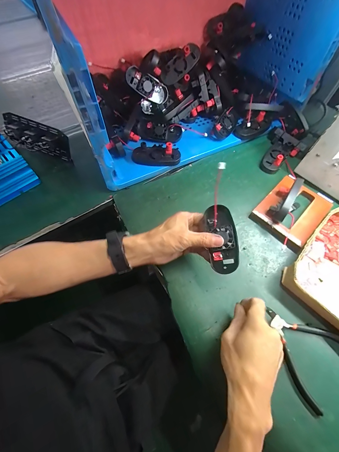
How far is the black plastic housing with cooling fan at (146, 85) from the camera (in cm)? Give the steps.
Endpoints: (125, 71), (167, 99)
Actual span ≈ 13.2 cm
Span in pixels = √((167 − 125)² + (99 − 71)²) = 50 px
Focal length ≈ 210 px
Distance = focal length × actual span / span in pixels = 210 × 13.2 / 50 = 55.4 cm
